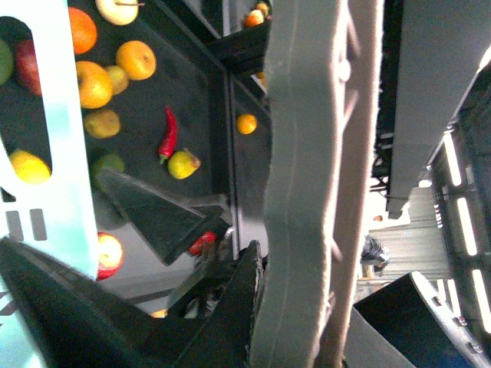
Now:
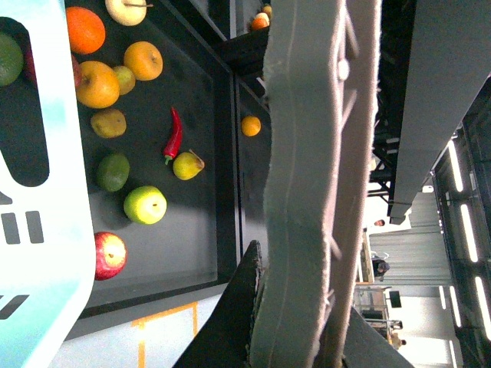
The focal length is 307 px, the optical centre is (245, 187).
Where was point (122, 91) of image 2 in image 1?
[115, 91]
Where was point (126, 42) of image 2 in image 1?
[117, 42]
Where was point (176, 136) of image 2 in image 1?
[171, 135]
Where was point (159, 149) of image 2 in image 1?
[154, 149]
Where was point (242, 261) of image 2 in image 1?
on the gripper
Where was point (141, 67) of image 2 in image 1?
[134, 66]
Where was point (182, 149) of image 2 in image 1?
[177, 148]
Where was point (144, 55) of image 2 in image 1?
[136, 54]
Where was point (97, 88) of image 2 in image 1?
[90, 88]
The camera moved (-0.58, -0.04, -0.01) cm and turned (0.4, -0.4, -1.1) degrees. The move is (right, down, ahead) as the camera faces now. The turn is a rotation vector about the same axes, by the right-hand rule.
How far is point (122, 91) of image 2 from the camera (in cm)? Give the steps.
Match in image 1: (115, 91)
Lens distortion: small
Corrected for the turn = (115, 91) rotated by (-0.4, 0.4, 1.1) degrees = (120, 91)
Disparity in x = 120 - 122 = -2 px, too small to triangulate
Depth ≈ 61.9 cm
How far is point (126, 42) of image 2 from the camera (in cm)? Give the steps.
Match in image 1: (117, 42)
Lens distortion: small
Corrected for the turn = (117, 42) rotated by (-0.4, 0.4, 1.1) degrees = (123, 43)
Disparity in x = 123 - 126 = -3 px, too small to triangulate
Depth ≈ 67.5 cm
